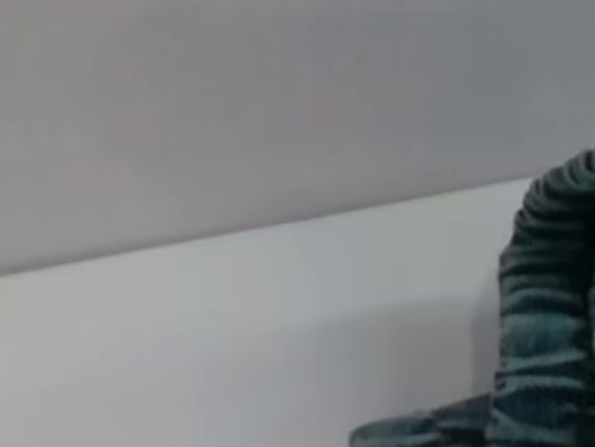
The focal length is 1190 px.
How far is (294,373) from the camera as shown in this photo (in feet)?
1.091

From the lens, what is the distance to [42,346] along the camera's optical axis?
13.75 inches

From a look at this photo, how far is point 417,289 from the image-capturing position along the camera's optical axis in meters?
0.347

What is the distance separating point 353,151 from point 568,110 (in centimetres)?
6.5

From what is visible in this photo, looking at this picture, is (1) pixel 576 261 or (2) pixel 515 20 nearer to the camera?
(1) pixel 576 261

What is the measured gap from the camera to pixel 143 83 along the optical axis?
1.027ft

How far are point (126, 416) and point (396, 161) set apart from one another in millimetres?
107

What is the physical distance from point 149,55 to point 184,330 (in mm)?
85

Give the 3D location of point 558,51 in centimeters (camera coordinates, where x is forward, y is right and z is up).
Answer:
(32.6, 7.2, 4.7)

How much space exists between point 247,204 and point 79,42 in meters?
0.082

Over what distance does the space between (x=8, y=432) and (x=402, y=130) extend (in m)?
0.137

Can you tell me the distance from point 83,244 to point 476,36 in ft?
0.438

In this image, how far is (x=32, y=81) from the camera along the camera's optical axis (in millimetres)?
307

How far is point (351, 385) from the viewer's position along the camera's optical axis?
1.076ft

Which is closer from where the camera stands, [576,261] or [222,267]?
[576,261]

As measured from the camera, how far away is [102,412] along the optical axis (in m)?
0.332

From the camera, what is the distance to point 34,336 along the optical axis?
1.154ft

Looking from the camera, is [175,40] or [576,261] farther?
[175,40]

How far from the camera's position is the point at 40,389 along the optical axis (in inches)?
13.37

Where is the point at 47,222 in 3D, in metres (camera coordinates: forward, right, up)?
(0.351, -0.072, 0.000)

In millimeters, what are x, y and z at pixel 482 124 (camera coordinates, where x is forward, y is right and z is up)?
(345, 54, 29)
